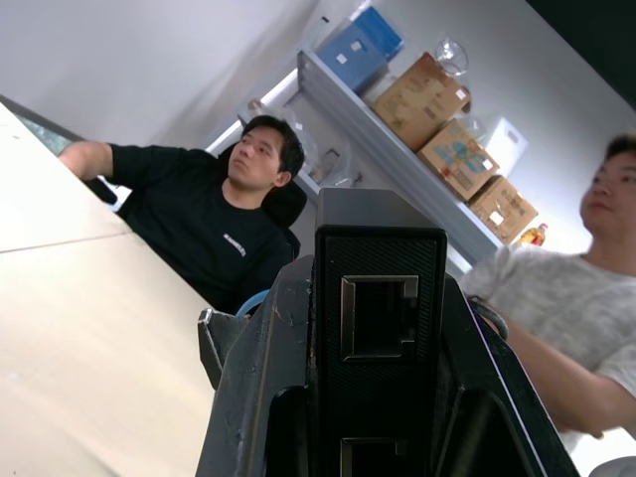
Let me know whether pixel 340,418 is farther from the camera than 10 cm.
no

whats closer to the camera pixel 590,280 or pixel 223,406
pixel 223,406

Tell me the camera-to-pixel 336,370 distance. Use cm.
6.7 cm

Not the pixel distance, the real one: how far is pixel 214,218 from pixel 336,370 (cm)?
93.5 cm

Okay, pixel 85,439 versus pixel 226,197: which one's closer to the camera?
pixel 85,439

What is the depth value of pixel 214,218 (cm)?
96.2 cm

